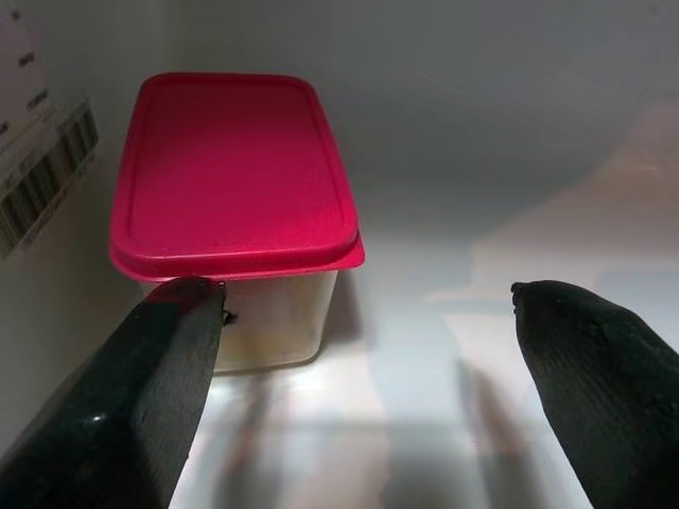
[request] Say the depth of the small rectangular food container located at <239, 203>.
(A) 5 centimeters
(B) 11 centimeters
[reply] (B)
[request] What's the camera depth reading for the spot at <352, 460>?
(A) 7 centimeters
(B) 24 centimeters
(C) 13 centimeters
(D) 44 centimeters
[reply] (C)
[request] Which is farther out, the spot at <141, 103> or the spot at <634, 427>?
(A) the spot at <141, 103>
(B) the spot at <634, 427>
[reply] (A)
[request] Say how much deeper the spot at <440, 262> sits than the spot at <537, 338>.
(A) 3 centimeters
(B) 10 centimeters
(C) 4 centimeters
(D) 7 centimeters
[reply] (B)
